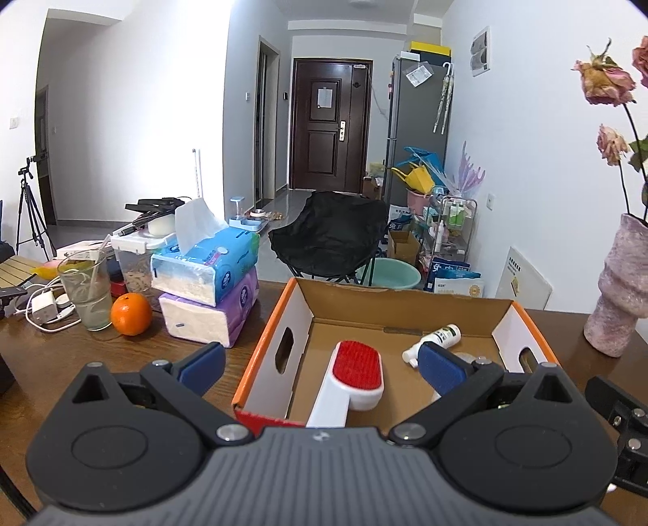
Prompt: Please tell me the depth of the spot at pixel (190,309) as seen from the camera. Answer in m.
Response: Around 0.348 m.

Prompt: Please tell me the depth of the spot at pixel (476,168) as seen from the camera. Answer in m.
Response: Around 1.785 m.

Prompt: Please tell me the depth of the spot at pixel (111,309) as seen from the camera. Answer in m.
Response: Around 0.349 m.

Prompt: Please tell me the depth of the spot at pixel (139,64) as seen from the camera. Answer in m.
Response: Around 2.001 m.

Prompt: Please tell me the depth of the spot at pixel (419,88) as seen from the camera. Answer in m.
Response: Around 2.316 m.

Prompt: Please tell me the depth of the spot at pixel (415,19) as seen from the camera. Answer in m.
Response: Around 2.447 m.

